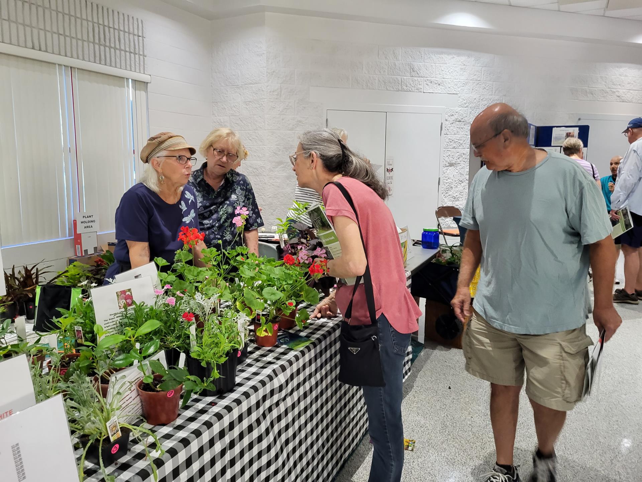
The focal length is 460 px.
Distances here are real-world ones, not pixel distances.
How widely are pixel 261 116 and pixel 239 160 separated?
218 cm

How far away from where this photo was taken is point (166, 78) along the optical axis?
432 cm

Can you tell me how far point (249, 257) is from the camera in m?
1.80

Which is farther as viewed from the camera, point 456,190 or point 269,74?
point 456,190

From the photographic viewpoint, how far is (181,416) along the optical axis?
3.98 feet

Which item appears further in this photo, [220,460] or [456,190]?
[456,190]

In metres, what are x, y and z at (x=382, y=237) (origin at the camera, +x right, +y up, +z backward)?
(0.21, 0.01, -1.54)

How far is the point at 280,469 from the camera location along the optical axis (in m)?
1.53

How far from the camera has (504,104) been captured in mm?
1655

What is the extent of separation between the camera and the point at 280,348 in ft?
5.42

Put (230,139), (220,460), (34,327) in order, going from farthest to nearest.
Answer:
(230,139), (34,327), (220,460)

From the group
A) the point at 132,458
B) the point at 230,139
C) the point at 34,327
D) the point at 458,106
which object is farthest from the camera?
the point at 458,106

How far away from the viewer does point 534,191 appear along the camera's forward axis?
1618 mm

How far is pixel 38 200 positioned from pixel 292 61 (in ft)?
8.95

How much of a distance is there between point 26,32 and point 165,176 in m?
2.12

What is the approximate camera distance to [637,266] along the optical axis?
4.57m

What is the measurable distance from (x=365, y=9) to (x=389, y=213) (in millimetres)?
3897

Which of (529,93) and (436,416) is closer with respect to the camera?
(436,416)

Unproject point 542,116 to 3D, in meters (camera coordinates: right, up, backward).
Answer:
(2.73, 1.53, -5.63)

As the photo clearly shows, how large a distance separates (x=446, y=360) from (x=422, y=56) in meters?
3.47

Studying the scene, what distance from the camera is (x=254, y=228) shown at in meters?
2.75

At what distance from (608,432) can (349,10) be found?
4.26 m

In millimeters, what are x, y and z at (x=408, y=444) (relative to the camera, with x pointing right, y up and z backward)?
(433, -1008, -2268)
